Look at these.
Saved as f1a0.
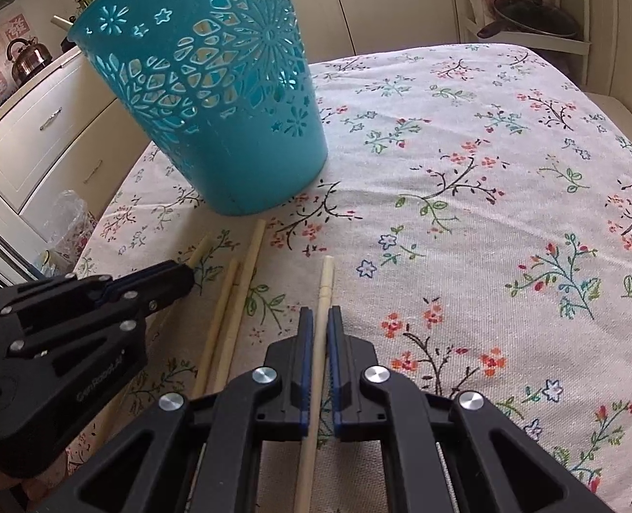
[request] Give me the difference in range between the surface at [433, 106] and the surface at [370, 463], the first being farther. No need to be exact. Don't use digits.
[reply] Eleven centimetres
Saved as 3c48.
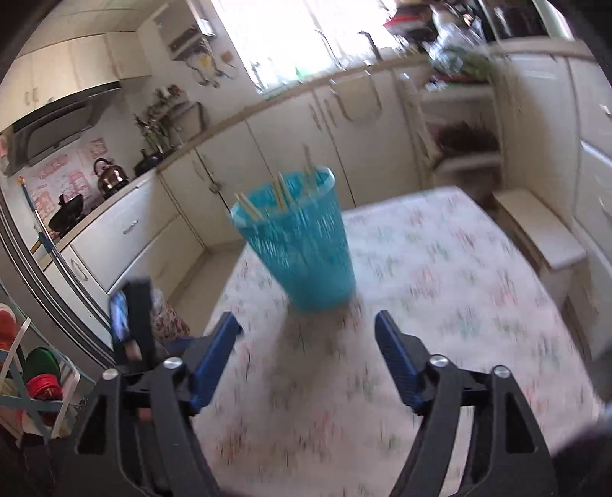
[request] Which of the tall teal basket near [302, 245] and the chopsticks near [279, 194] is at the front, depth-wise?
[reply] The tall teal basket
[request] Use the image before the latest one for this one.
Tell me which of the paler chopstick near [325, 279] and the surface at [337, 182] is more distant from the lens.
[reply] The surface at [337, 182]
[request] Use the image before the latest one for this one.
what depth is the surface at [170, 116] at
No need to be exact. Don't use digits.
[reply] Twelve centimetres
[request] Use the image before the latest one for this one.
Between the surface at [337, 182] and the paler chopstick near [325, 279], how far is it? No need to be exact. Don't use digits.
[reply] Seven centimetres
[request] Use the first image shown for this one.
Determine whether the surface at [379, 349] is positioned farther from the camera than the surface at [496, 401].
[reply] Yep
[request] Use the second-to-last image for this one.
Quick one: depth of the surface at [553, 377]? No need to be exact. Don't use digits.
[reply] Eight centimetres
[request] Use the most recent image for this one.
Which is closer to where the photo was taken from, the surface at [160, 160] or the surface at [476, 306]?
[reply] The surface at [476, 306]
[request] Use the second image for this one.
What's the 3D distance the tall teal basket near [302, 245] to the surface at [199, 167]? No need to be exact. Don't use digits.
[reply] One hundred twenty-seven centimetres
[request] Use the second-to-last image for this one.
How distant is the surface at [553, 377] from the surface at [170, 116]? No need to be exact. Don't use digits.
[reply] Twenty centimetres
